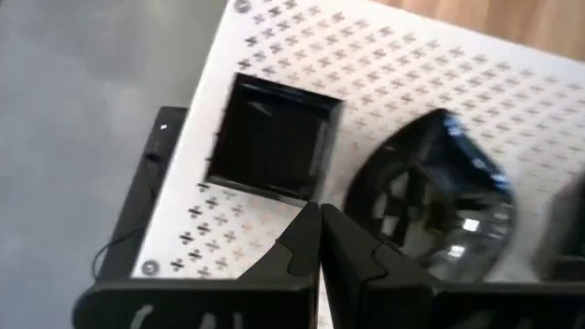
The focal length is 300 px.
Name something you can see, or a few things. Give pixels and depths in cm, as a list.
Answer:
- rounded plate (435, 202): 15.4 cm
- square plate (271, 150): 16.7 cm

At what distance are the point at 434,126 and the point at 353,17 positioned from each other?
0.086m

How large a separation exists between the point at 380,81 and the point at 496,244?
10.8 centimetres

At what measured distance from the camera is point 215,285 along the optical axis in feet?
0.113

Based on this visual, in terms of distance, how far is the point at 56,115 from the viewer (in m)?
0.932

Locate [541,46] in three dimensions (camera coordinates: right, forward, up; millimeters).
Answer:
(157, 188, 75)

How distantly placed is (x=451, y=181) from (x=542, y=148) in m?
0.075

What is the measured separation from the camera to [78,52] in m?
0.942

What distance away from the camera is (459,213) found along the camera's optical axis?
0.501 feet

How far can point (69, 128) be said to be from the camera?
36.59 inches

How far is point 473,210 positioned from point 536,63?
11.1 cm

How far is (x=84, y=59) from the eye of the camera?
3.085ft

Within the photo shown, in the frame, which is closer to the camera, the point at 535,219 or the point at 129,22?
the point at 535,219

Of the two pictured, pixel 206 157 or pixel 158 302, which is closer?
pixel 158 302

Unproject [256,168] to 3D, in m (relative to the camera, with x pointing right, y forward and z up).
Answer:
(-0.019, 0.164, -0.002)

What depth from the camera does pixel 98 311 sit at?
35 millimetres

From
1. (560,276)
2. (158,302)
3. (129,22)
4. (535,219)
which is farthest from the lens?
(129,22)

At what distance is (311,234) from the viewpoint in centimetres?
7.9
